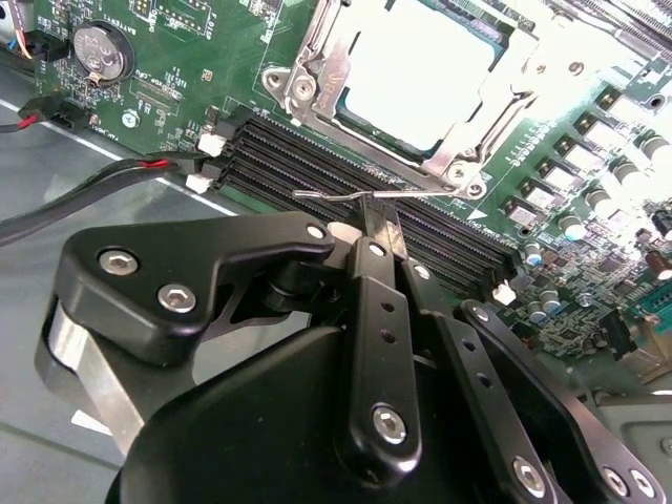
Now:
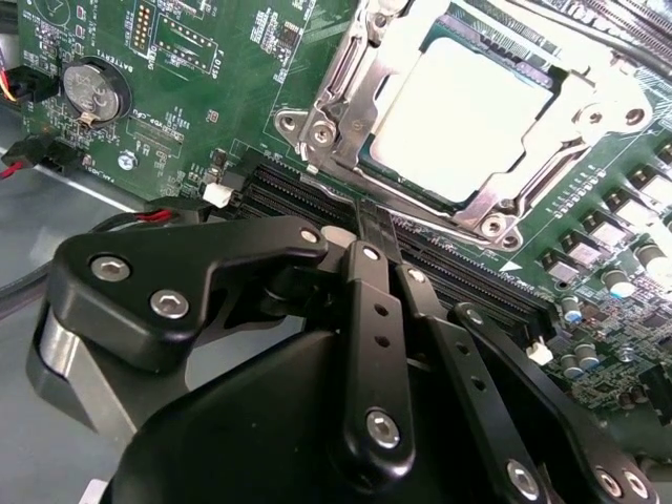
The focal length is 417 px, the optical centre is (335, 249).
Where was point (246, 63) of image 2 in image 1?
[236, 25]
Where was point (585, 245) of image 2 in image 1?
[540, 189]
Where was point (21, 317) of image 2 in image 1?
[38, 245]
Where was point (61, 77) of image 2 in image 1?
[71, 40]
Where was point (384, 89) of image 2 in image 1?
[356, 45]
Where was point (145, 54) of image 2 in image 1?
[146, 17]
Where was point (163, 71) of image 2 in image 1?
[163, 34]
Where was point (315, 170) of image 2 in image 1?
[298, 123]
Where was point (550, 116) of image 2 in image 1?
[501, 67]
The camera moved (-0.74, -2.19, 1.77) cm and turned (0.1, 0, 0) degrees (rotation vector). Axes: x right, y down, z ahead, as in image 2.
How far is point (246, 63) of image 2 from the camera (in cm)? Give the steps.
In image 1: (236, 25)
Lens distortion: small
With the camera's turn undone = (236, 25) rotated by (-0.1, 0, 0) degrees = (236, 26)
Parallax in y = 26 - 63 = -37 px
Pixels from centre = 26 - 249 = -223 px
Depth = (focal length * move down - pixels from centre * move ahead) / parallax = (417 * (-2.19) - (-223) * 1.77) / (-37) = (-913.23 - (-394.71)) / (-37) = -518.52 / (-37) = 14.0 cm
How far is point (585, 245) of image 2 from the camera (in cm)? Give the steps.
In image 1: (540, 189)
Lens distortion: small
With the camera's turn undone = (540, 189) rotated by (-0.1, 0, 0) degrees = (540, 190)
Parallax in y = 190 - 245 = -55 px
Pixels from centre = 190 - 249 = -59 px
Depth = (focal length * move down - pixels from centre * move ahead) / parallax = (417 * (-2.19) - (-59) * 1.77) / (-55) = (-913.23 - (-104.43)) / (-55) = -808.8 / (-55) = 14.7 cm
